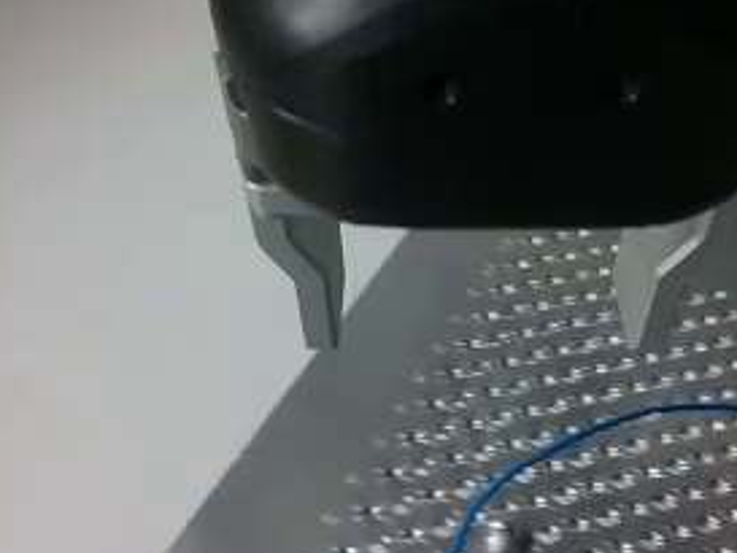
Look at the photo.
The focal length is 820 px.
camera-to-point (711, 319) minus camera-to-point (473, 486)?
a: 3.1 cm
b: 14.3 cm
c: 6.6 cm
c

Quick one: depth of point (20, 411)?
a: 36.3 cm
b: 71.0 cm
a

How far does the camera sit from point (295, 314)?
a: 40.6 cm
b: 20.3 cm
a

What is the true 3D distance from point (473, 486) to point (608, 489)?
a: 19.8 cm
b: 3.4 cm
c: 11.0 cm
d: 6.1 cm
d

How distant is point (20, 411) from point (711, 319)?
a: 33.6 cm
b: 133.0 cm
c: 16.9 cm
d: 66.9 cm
a

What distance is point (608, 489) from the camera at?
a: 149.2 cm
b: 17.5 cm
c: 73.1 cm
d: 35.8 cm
d

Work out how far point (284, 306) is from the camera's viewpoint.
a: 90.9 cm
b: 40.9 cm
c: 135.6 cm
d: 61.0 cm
b

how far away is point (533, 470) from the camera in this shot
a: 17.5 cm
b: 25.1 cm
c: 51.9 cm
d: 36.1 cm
d

